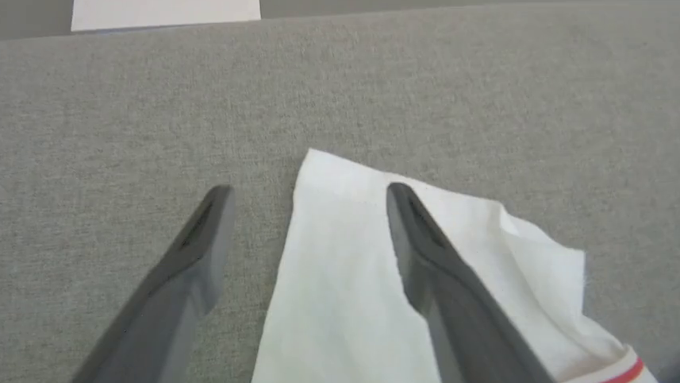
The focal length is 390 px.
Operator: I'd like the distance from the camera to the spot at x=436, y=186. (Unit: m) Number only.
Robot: 0.178
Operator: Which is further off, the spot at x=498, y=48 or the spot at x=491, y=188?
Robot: spot at x=498, y=48
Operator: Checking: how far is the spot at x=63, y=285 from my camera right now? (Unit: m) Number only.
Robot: 0.142
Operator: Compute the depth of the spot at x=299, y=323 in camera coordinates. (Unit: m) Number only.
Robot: 0.152
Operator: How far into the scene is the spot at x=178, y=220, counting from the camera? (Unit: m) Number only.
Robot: 0.156
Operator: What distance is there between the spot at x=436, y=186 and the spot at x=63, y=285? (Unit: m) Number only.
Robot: 0.160
